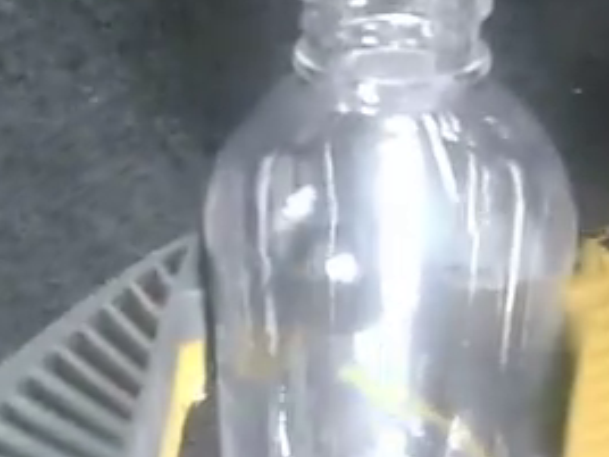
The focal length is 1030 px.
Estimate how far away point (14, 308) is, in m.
0.156
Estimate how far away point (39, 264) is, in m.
0.152
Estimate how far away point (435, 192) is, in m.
0.110
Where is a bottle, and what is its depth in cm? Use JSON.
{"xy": [391, 219], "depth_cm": 11.0}
